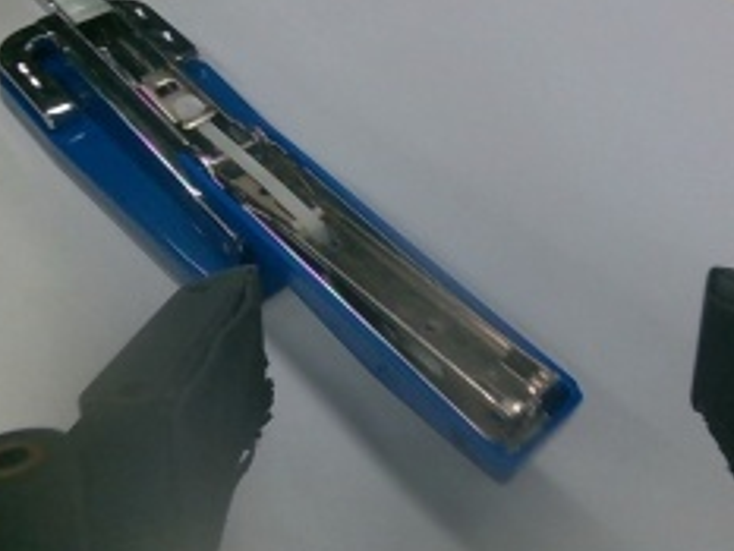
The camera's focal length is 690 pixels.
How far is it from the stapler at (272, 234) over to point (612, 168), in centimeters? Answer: 12.1cm
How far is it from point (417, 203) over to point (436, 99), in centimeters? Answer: 5.0cm
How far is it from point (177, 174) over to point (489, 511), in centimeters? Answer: 11.8cm
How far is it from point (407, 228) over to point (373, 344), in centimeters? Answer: 6.7cm
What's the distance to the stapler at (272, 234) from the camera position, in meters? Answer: 0.164m
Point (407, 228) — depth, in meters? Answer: 0.205m
